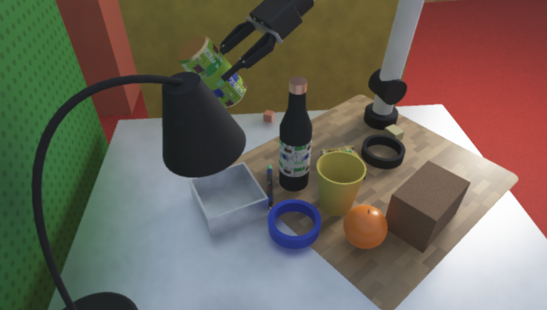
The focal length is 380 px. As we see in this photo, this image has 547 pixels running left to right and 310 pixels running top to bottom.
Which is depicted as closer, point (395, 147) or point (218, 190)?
point (218, 190)

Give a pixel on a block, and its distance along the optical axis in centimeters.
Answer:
(394, 131), 86.6 centimeters

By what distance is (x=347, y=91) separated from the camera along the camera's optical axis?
1.282 metres

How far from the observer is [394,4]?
110.3 cm

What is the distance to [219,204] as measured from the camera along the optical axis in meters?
0.725

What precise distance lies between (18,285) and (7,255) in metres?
0.055

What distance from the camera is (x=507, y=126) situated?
2055mm

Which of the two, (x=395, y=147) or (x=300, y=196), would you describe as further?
(x=395, y=147)

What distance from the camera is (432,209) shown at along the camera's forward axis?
1.977ft

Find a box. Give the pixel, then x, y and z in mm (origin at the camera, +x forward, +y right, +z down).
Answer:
(425, 205), at (609, 249, 82)

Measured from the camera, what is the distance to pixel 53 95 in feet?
2.409

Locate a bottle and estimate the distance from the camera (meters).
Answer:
(295, 139), 0.669 meters

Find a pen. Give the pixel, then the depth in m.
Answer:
[270, 185], 0.752 m

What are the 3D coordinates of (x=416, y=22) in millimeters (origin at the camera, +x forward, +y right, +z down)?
(766, 293, -271)

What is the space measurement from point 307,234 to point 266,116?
374mm

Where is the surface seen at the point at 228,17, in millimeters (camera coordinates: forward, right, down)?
(1089, -127, -390)

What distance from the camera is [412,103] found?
2237 millimetres

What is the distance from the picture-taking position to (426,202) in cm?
61.4

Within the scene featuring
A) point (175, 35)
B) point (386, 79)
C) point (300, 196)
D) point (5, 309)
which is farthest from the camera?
point (175, 35)

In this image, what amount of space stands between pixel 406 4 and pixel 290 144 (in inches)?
14.46

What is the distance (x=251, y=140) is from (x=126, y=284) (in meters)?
0.410
